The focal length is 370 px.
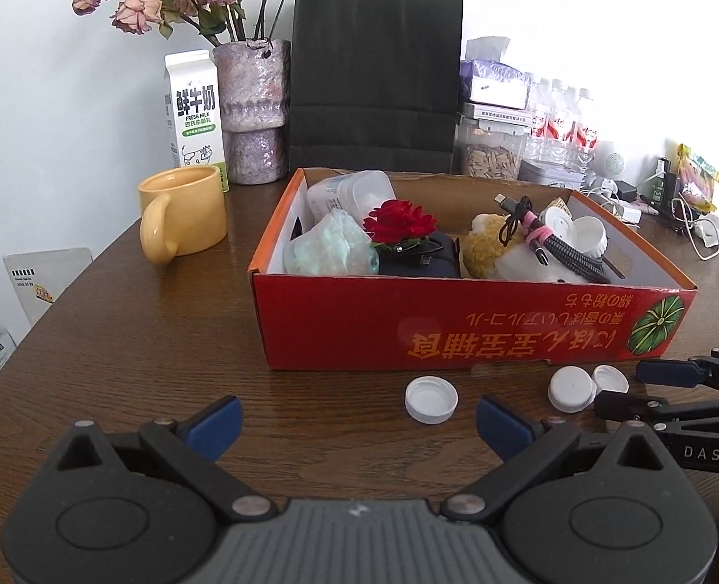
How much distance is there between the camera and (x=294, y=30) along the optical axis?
0.433 m

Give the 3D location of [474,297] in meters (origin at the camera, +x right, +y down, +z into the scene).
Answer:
(0.061, 0.003, 0.188)

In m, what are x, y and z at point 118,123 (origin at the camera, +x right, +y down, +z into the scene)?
(-0.489, -0.350, 0.571)

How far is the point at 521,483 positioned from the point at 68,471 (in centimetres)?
9.6

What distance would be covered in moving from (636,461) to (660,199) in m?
0.857

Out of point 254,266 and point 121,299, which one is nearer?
point 254,266

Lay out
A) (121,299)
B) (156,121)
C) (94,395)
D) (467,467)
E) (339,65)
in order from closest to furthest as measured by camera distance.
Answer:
1. (467,467)
2. (94,395)
3. (121,299)
4. (339,65)
5. (156,121)

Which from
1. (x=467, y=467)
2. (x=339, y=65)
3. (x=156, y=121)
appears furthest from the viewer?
(x=156, y=121)

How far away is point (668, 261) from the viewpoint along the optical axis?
22.9cm

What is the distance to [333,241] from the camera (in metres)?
0.229

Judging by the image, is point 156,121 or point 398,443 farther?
point 156,121

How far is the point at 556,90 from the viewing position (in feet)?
1.759

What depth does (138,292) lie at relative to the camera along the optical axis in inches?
11.56

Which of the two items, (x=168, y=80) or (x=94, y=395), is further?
(x=168, y=80)

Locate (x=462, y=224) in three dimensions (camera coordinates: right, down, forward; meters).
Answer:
(0.116, -0.077, 0.402)

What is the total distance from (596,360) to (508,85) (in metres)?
0.427

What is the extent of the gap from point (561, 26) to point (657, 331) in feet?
2.030

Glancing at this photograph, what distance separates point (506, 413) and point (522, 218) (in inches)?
7.29

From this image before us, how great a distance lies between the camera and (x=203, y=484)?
2.42 inches

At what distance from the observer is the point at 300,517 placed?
0.053 meters

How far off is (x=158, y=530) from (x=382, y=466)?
14.0 cm

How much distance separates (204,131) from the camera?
46.2 centimetres

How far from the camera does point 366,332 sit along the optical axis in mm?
202
